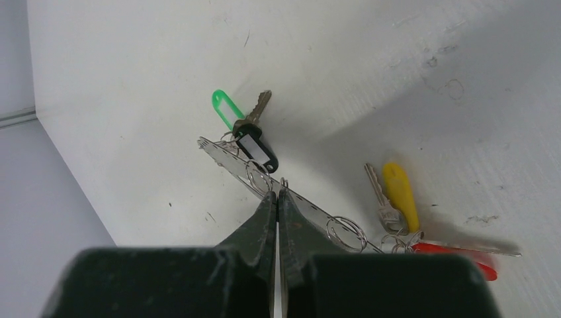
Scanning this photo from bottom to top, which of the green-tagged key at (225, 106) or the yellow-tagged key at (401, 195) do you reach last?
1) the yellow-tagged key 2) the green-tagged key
2
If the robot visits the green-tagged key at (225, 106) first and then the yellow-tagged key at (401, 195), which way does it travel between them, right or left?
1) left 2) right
2
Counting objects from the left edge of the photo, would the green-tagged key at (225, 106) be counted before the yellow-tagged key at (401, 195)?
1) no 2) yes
2
